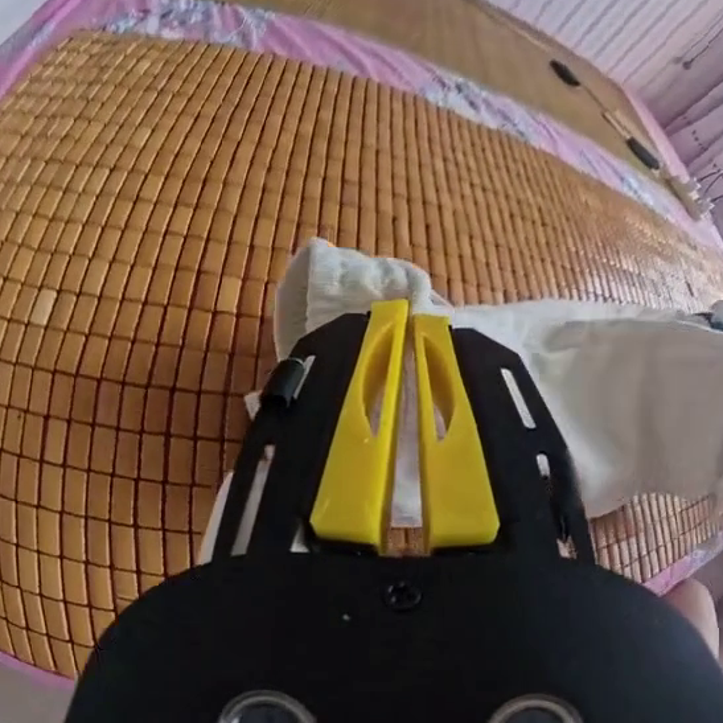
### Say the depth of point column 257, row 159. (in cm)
about 39 centimetres

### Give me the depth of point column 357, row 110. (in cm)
about 47 centimetres

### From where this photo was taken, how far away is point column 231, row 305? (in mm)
about 337 millimetres

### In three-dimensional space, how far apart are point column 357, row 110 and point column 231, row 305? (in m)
about 0.36 metres

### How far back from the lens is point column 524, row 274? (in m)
about 0.48 metres

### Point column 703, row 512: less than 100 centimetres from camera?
yes

